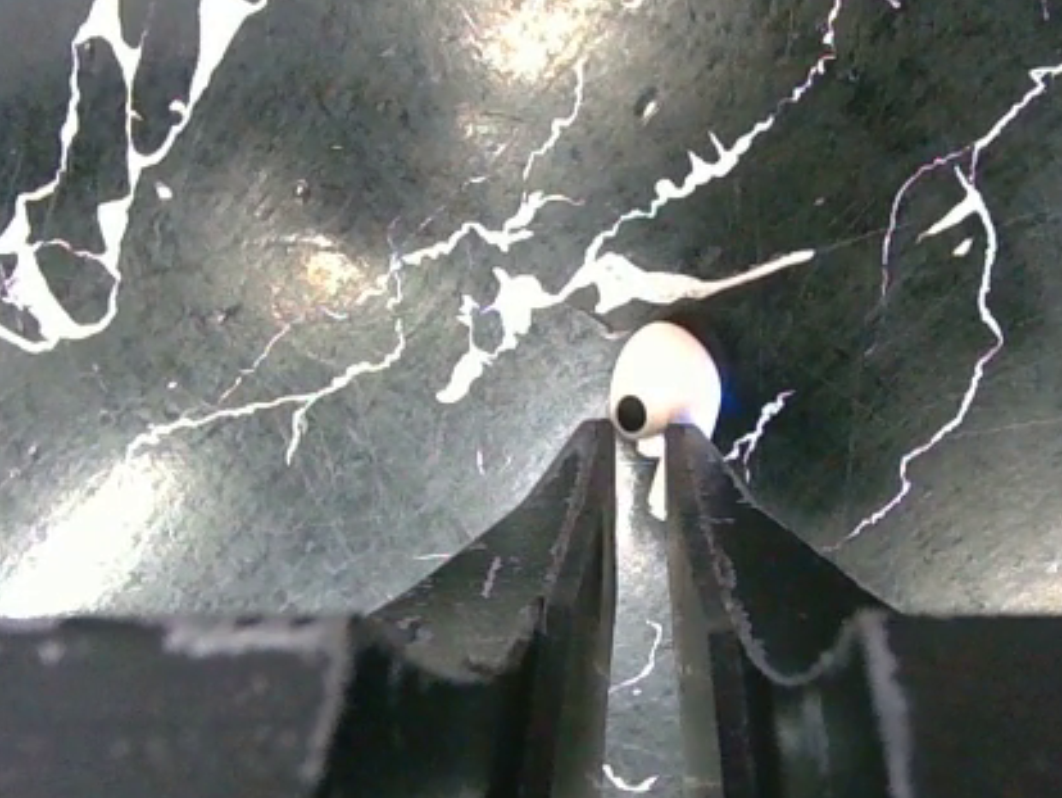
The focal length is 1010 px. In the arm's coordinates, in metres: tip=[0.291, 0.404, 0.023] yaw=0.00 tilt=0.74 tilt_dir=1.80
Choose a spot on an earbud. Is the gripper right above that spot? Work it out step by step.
Earbud: pixel (665, 381)
Going straight down, the gripper lands at: (635, 442)
Gap right in the image ≈ 0.005 m
Gap up in the image ≈ 0.010 m
Image right, in the arm's axes = (cos(yaw), sin(yaw)) = (cos(0.00), sin(0.00)) = (1.000, 0.000)
Image up, in the arm's axes = (-sin(yaw), cos(yaw)) = (0.000, 1.000)
Move = gap right * image right + gap up * image up = 0.005 * (1.000, 0.000) + 0.010 * (0.000, 1.000) = (0.005, 0.010) m
Target = tip + move = (0.291, 0.404) + (0.005, 0.010) = (0.296, 0.414) m
Length of the move = sqrt(0.005^2 + 0.010^2) = 0.011 m
Lined up (within 0.02 m)? 0.011 < 0.02, so yes
